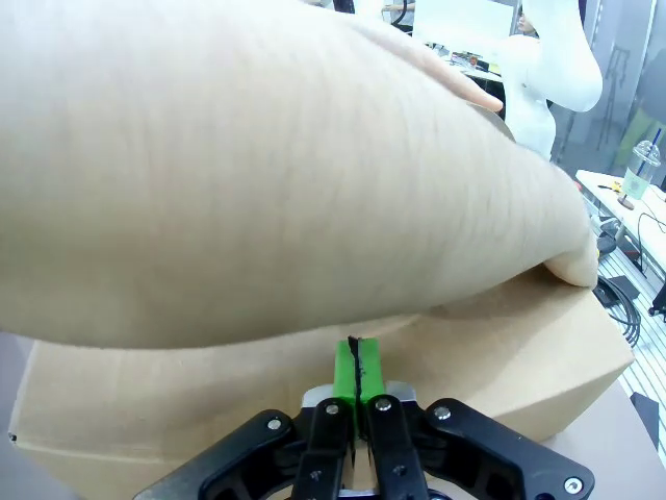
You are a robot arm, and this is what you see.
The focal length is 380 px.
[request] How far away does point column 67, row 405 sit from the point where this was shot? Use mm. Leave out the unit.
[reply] 126
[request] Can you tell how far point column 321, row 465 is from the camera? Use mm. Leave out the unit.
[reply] 76
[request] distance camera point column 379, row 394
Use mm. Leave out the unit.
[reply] 108
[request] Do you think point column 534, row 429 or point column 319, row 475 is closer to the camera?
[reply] point column 319, row 475
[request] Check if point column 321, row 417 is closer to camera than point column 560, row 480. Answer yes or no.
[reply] no
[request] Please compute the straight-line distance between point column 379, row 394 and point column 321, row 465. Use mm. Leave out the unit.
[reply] 36
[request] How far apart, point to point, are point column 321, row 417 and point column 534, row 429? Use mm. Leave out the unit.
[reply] 183
